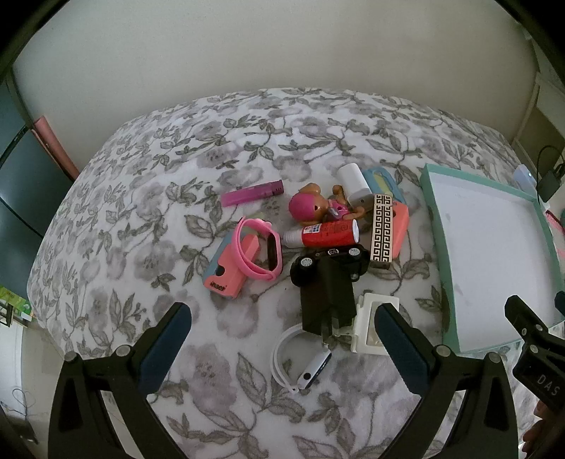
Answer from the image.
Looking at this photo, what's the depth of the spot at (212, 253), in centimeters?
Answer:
24.0 cm
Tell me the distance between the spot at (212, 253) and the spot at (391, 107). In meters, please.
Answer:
0.452 m
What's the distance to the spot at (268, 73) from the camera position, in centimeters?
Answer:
43.3 cm
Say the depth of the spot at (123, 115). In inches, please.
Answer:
22.3 in
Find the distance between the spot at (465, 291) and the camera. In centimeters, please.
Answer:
17.2 cm
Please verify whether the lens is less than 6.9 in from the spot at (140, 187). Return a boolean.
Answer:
false
